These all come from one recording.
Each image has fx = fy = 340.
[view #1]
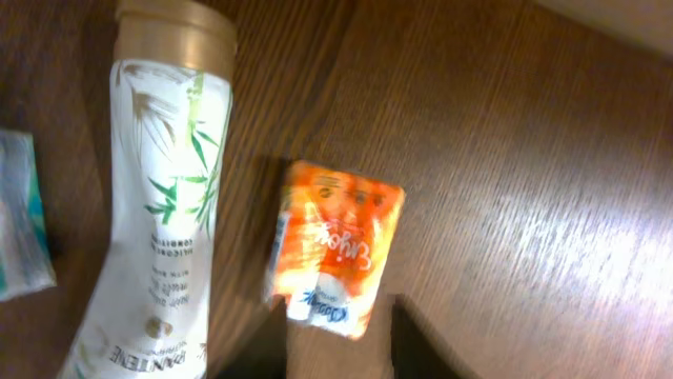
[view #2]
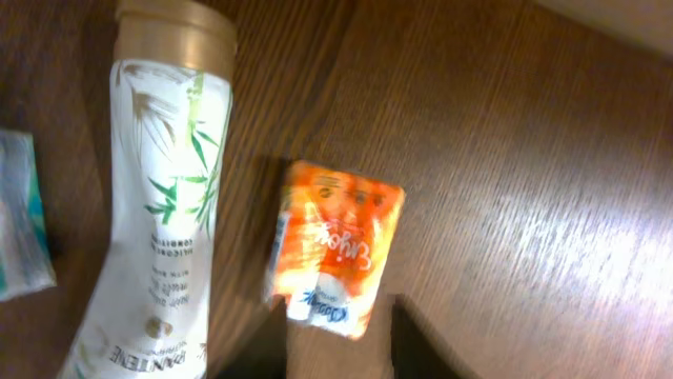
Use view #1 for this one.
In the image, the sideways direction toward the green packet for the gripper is left.
